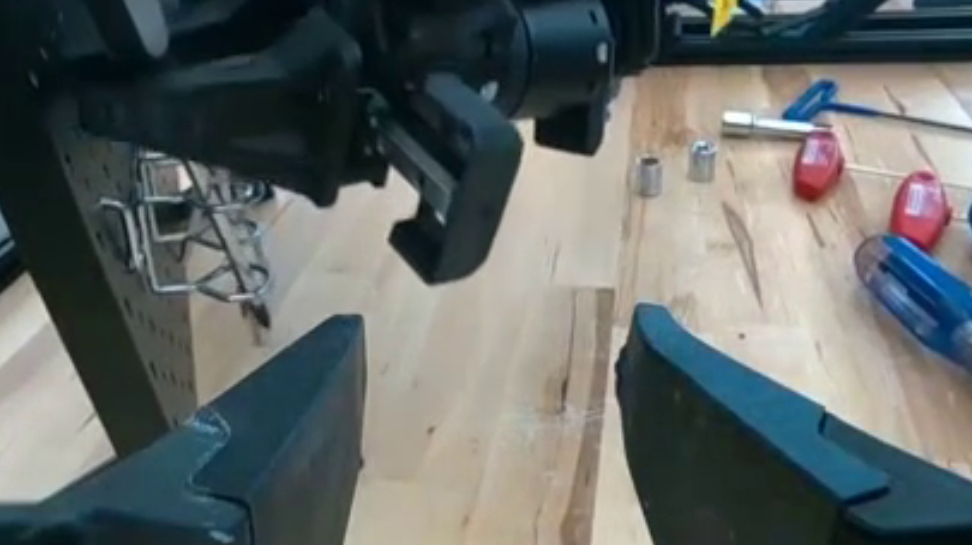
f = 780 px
<question>What is the distance that the fingertips are from the screwdriver located at 937,306?</question>
<answer>about 30.4 cm</answer>
